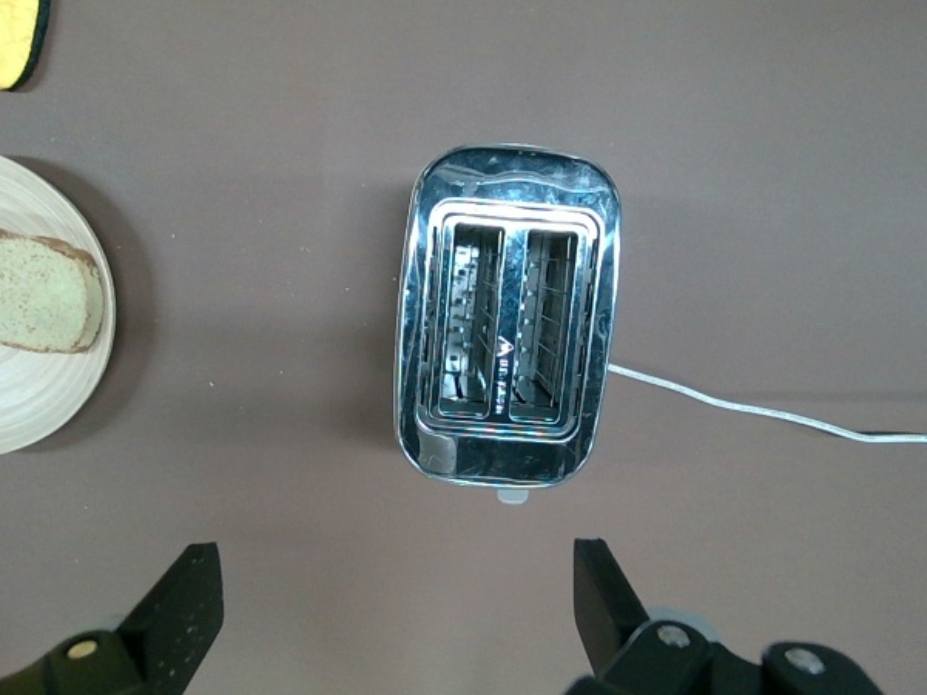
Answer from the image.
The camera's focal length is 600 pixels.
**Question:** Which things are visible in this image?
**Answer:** The image shows a toaster with a pale cord, bread on a plate, part of a yellow item with a dark edge, and two dark gripper jaws.

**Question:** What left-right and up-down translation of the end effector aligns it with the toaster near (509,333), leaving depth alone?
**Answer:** Right: 65 mm; up: 29 mm.

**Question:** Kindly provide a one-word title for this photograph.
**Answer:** Toaster

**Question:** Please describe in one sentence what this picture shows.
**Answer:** A shiny two-slot toaster stands on a greyish-brown surface, with bread on a pale plate to its left and the dark jaws of a gripper at the bottom edge.

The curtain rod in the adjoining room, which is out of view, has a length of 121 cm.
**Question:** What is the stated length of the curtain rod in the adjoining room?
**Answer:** 121 cm

